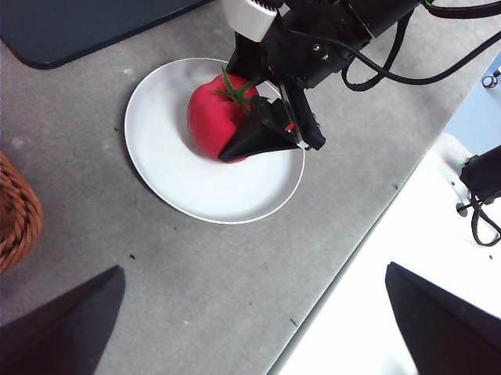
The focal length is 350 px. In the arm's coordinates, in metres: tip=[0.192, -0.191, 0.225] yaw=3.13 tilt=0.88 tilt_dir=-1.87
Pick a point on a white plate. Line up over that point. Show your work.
White plate: pixel (237, 193)
Going straight down, the gripper lands at: (179, 330)
Offset right in the image: about 0.045 m
Offset up in the image: about 0.130 m
Image right, in the arm's axes = (cos(yaw), sin(yaw)) = (cos(3.13), sin(3.13)) = (-1.000, 0.012)
Image up, in the arm's axes = (-sin(yaw), cos(yaw)) = (-0.012, -1.000)
Move = offset right * image right + offset up * image up = 0.045 * (-1.000, 0.012) + 0.130 * (-0.012, -1.000) = (-0.047, -0.129) m
Target = tip + move = (0.192, -0.191) + (-0.047, -0.129) = (0.145, -0.320) m
Length of the move = sqrt((-0.047)^2 + (-0.129)^2) = 0.137 m
Already lined up (within 0.02 m)? 0.137 >= 0.02, so no
